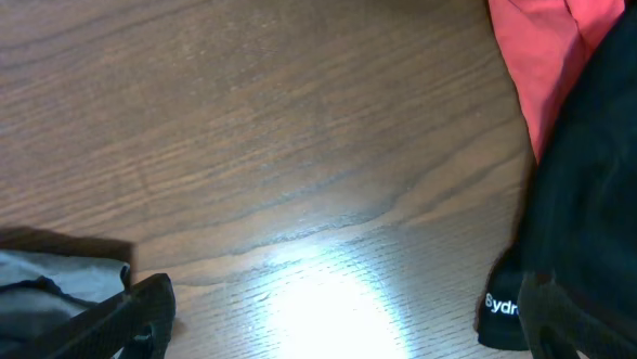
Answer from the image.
I want to touch the white logo at (506, 306). How should I move, in my own frame? Write numbers in words.
right by one hundred sixteen millimetres; down by one hundred twenty millimetres; forward by one hundred seventeen millimetres
Sideways, where's the black garment at (598, 240) compared to the fingertips? Write numbers in words.
right by one hundred seventy millimetres
What distance lies between the red-orange cloth at (555, 15) and the tips of the gripper? Write numbers in words.
two hundred thirty millimetres
How far does the arm still need to advance before the fingertips are even with the black garment at (598, 240)? Write numbers in words.
one hundred twenty-four millimetres
